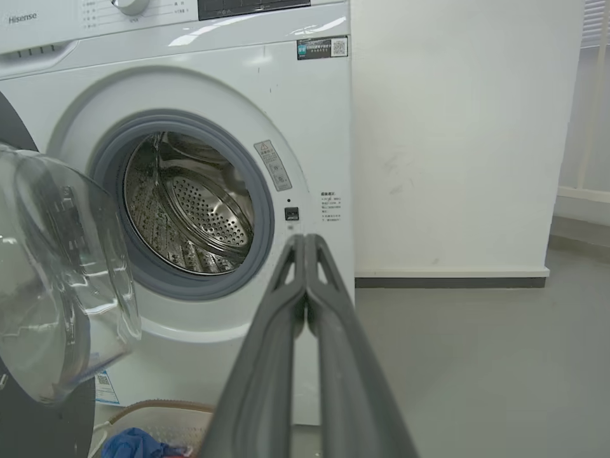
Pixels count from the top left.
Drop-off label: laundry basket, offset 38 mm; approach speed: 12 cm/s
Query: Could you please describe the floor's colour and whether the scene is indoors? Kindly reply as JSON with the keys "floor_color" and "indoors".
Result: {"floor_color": "grey", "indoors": true}
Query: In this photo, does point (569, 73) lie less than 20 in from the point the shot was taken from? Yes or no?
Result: No.
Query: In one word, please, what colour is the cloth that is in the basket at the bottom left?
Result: Blue
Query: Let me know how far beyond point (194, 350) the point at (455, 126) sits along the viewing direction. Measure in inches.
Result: Around 13.9 in.
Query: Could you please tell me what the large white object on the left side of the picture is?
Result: It is a front-loading washing machine with its door open.
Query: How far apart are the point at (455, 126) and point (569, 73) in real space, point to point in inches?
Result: Around 13.3 in.
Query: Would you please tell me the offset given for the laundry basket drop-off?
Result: 38 mm
